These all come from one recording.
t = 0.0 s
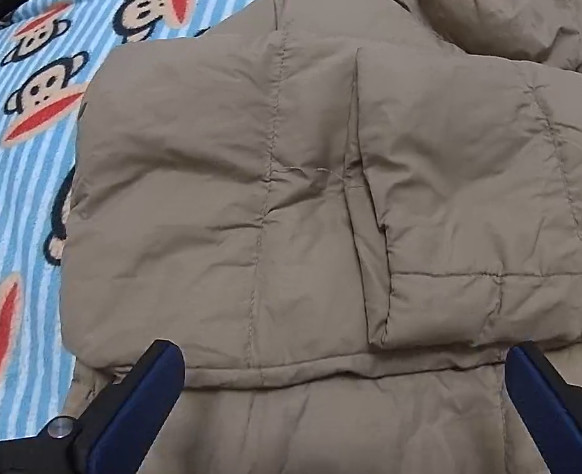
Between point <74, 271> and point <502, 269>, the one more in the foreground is point <502, 269>.
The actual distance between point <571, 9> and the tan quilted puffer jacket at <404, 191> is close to 20.1 centimeters.
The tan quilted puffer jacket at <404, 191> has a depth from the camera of 14.8 centimeters.
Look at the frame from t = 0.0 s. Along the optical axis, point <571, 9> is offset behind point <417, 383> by 4.2 centimeters.
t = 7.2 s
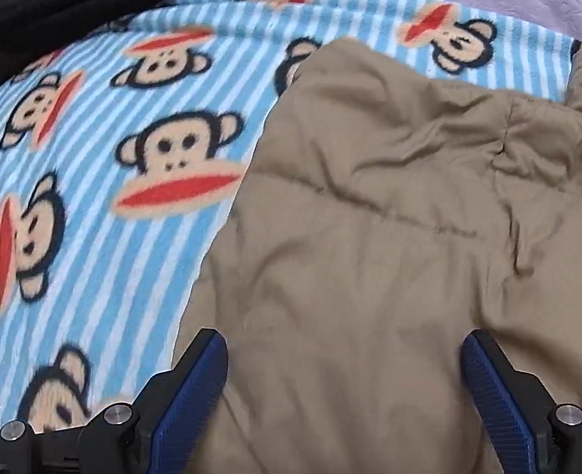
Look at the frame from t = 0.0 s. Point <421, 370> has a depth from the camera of 14.3 centimeters.
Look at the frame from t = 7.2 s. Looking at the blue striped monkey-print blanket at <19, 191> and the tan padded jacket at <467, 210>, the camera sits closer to the tan padded jacket.
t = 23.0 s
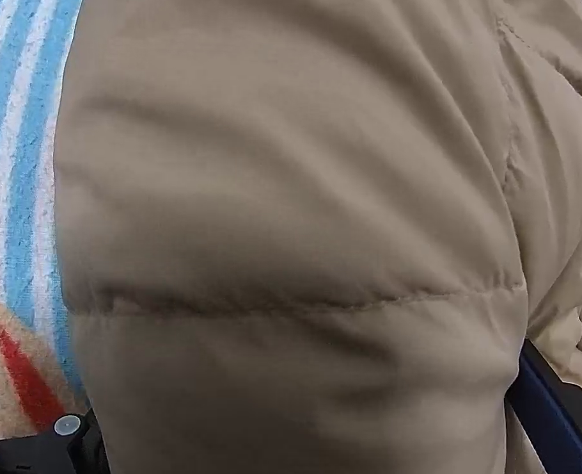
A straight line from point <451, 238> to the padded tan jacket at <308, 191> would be 2.7 centimeters long.
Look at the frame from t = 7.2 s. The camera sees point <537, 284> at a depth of 11.2 centimeters.
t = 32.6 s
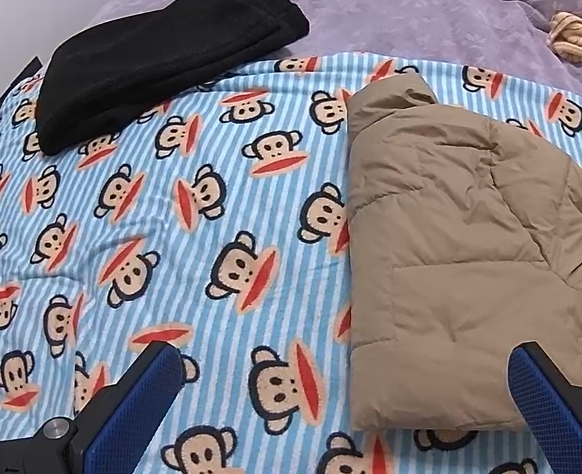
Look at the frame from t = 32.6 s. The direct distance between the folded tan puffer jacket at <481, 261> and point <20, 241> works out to 55.0 centimeters.
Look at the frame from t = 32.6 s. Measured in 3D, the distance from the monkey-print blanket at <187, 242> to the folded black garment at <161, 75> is 27.1 centimeters.
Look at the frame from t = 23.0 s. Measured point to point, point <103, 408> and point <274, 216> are 5.5 centimeters apart.
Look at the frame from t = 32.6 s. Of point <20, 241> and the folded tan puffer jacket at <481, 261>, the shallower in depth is the folded tan puffer jacket at <481, 261>.
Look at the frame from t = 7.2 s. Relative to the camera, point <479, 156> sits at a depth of 14.9 centimeters.
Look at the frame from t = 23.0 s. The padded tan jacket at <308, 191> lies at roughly 6.0 centimeters from the camera.
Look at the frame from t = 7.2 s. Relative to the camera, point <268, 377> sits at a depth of 11.3 centimeters.
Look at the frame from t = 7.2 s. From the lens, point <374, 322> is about 11.4 centimeters away.
